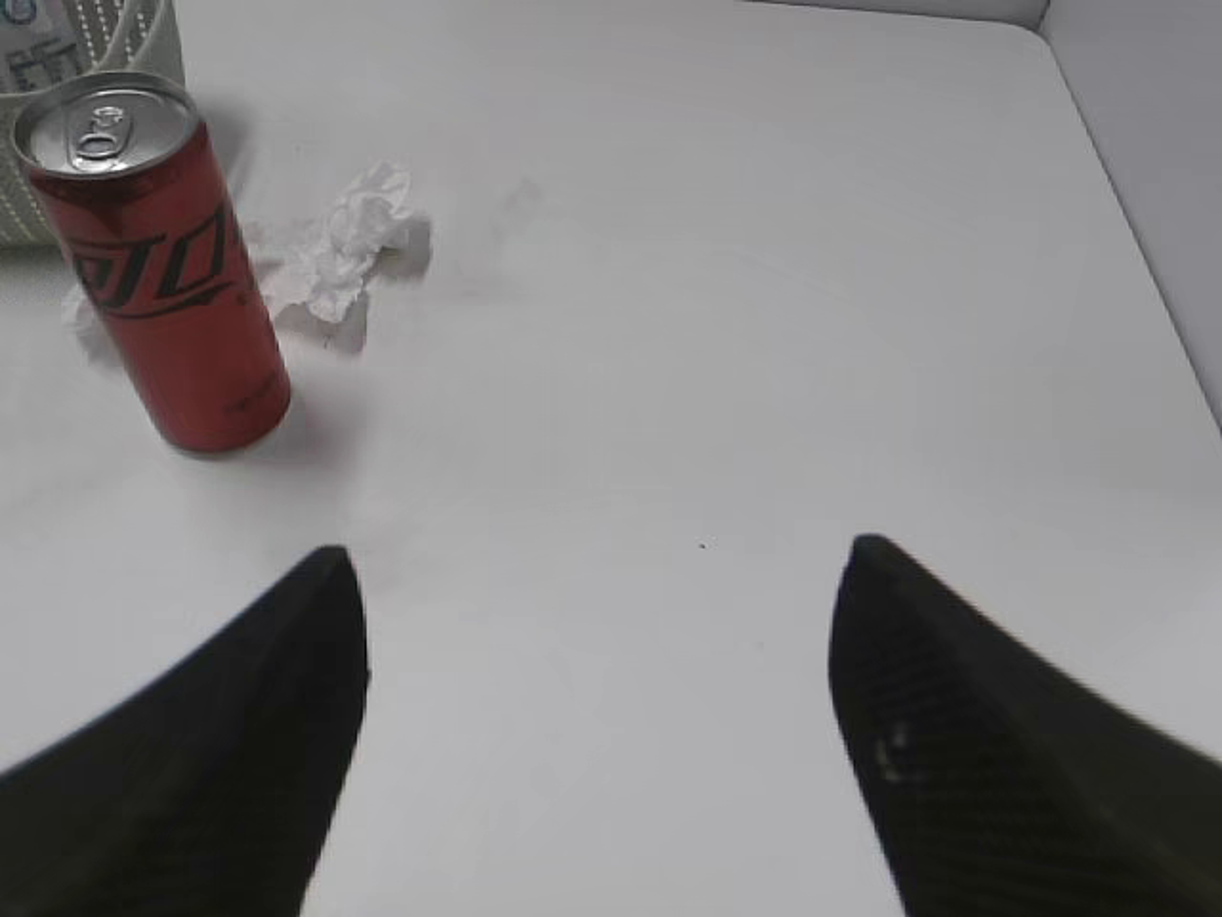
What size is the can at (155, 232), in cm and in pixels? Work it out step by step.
Actual span ≈ 14.4 cm
Edge pixels: (80, 79), (256, 437)
Span in pixels = sqrt((256 - 80)^2 + (437 - 79)^2) = 399 px
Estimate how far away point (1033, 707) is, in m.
0.081
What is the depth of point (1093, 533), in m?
0.390
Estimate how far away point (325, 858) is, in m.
0.292
